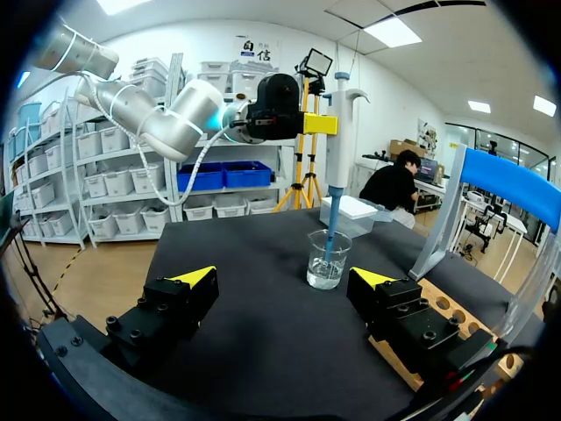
Measured in 3D, the distance from pixel (219, 152) to pixel (341, 313) is 2.07 metres.
Along the camera's viewing axis, pixel (276, 186) is 1.80 metres out.
The distance from the camera to pixel (256, 153) is 2.13 metres.
The segment joining pixel (256, 153) and pixel (276, 186) has a length of 0.60 metres.
Of pixel (341, 313) and pixel (401, 117), the camera is closer to pixel (341, 313).
